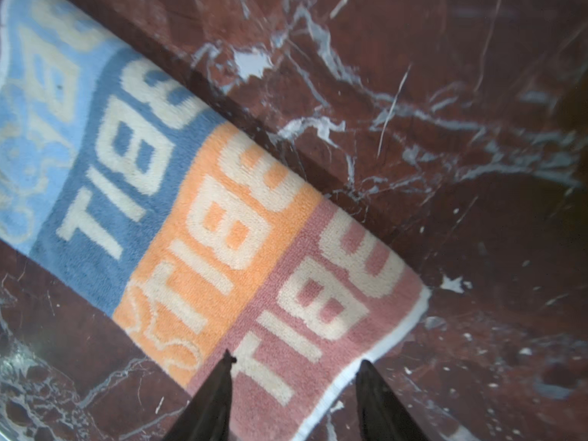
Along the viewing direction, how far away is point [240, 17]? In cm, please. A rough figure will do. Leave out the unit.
14

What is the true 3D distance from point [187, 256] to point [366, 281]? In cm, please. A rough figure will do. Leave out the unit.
10

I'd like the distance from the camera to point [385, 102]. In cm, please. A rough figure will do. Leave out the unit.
13

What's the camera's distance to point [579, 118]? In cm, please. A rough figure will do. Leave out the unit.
12

